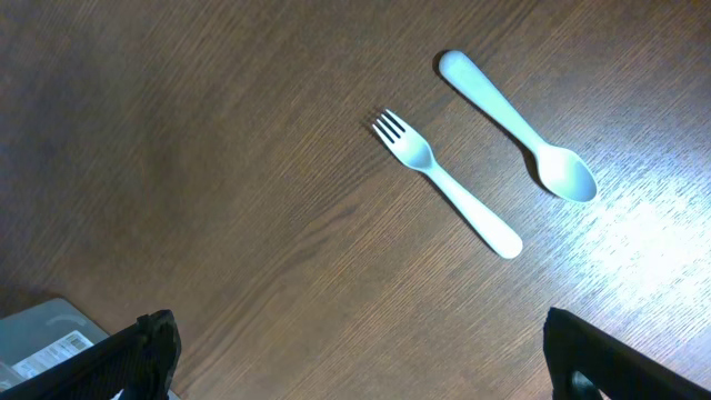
The white fork at pixel x=403, y=140 lies to the gripper's right.
Measured along the approach axis, the fingertips are short of the white spoon at pixel x=563, y=171 by 19.5 cm.
In this image, the white spoon at pixel x=563, y=171 sits on the gripper's right.
